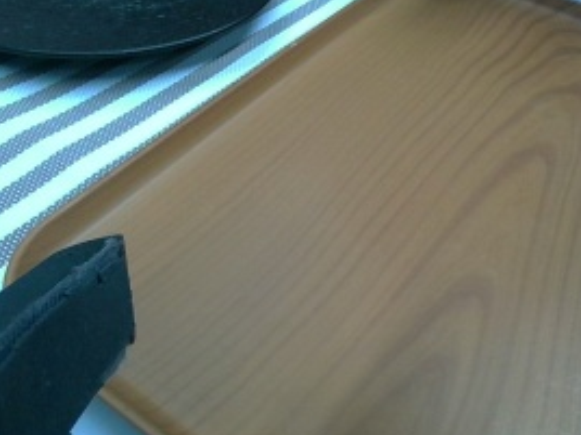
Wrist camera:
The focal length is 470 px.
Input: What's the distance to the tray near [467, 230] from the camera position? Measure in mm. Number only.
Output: 196
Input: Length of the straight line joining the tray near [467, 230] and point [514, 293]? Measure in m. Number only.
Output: 0.033
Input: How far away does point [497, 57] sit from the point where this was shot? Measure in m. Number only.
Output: 0.287
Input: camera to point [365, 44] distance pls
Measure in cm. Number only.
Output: 28.7
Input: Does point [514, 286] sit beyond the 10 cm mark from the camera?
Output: yes
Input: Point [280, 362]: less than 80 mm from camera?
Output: no
